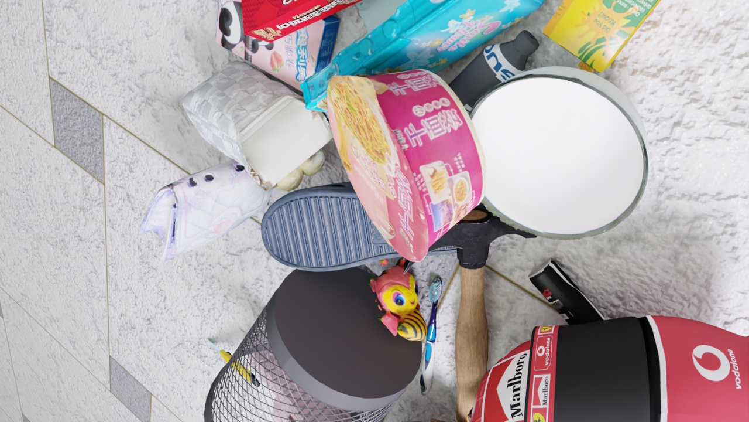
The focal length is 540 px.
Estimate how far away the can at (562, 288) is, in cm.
54.5
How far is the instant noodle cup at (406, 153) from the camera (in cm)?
48.6
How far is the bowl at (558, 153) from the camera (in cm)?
46.3
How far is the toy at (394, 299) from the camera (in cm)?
63.6
